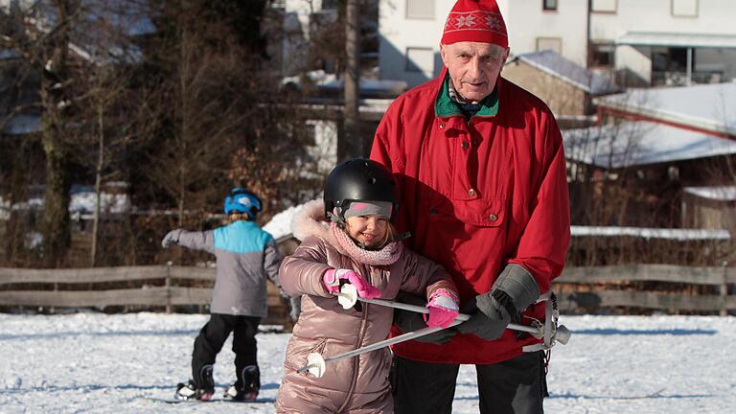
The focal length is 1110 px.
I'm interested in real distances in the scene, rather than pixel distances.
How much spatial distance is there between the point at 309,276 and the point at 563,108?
2632 cm

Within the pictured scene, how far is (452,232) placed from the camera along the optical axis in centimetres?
370

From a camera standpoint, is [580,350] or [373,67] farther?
[373,67]

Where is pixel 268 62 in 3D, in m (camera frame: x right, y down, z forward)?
(-2.31, -3.35, 25.78)

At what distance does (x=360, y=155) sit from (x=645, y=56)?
917 inches

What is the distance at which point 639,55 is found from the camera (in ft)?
139

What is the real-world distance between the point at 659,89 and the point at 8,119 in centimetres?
2006

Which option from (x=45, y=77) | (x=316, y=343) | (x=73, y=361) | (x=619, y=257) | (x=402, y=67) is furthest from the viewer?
(x=402, y=67)

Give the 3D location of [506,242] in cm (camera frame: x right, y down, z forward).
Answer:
(46, 12, 370)

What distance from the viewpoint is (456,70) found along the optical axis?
3682 millimetres

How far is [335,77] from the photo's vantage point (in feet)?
110

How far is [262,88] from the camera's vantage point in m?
24.2

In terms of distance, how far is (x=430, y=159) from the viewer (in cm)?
372

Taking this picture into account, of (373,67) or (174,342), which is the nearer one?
(174,342)

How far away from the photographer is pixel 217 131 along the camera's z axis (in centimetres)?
2166

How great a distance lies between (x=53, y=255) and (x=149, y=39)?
9.22 m

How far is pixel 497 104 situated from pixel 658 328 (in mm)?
10616

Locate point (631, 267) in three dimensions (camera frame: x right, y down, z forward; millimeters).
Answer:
(3536, 818, 14898)

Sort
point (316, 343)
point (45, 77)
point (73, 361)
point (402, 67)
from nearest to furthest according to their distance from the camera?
point (316, 343)
point (73, 361)
point (45, 77)
point (402, 67)

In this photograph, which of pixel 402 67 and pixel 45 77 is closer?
pixel 45 77

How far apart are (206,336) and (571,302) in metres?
7.69

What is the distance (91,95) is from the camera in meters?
20.5

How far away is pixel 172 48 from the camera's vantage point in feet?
75.9
